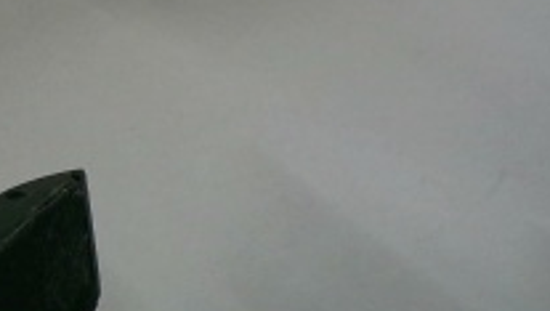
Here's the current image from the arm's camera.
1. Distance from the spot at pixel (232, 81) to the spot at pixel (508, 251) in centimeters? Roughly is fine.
~8 cm
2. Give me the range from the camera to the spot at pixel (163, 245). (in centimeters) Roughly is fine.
~14 cm
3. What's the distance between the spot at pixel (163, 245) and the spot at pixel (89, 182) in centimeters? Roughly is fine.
~3 cm
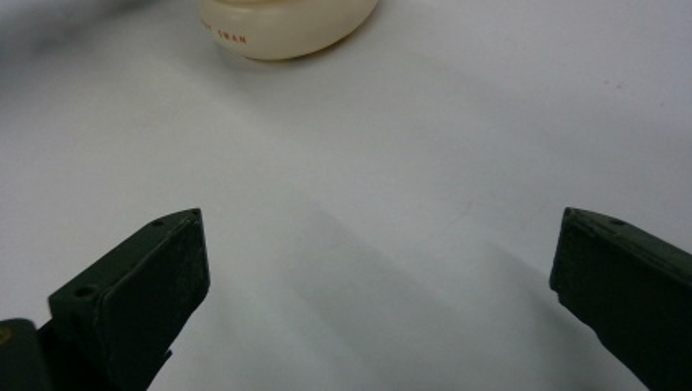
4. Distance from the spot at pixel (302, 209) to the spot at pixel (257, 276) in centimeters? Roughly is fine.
~3 cm
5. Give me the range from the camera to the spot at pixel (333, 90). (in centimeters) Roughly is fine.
~17 cm
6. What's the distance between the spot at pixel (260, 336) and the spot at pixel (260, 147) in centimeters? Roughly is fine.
~8 cm
